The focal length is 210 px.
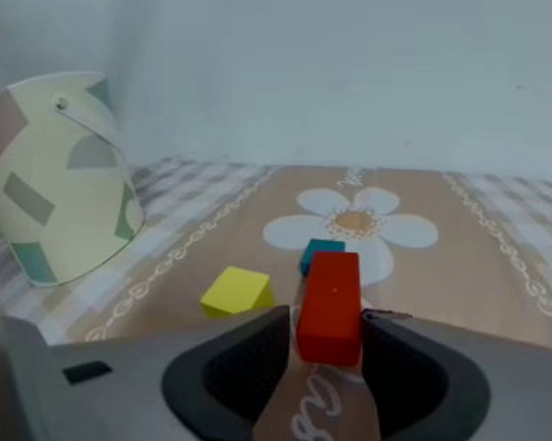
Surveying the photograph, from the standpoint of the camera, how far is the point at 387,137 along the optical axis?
0.331 metres

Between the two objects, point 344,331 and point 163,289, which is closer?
point 344,331

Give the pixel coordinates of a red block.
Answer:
(328,306)

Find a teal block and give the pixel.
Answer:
(318,246)

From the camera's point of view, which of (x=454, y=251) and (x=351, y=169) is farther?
(x=351, y=169)

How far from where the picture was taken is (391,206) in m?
0.238

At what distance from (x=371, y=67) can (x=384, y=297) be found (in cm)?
35.3

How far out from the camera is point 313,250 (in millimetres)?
172

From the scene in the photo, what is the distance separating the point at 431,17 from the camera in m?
0.198

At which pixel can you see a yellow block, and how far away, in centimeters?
(237, 290), 12.5 centimeters

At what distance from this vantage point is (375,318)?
84 millimetres

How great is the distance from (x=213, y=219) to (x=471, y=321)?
272 mm

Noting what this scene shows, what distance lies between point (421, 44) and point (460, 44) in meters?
0.069

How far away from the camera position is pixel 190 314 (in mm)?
151

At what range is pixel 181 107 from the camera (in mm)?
458

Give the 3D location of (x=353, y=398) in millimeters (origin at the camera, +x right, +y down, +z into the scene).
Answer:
(34, 92, 88)

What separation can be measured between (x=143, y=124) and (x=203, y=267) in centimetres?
53.3

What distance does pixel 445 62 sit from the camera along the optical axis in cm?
22.5

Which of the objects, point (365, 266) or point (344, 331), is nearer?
point (344, 331)

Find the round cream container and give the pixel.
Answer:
(60, 184)

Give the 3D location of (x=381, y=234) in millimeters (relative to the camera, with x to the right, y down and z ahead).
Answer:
(104, 16, 196)
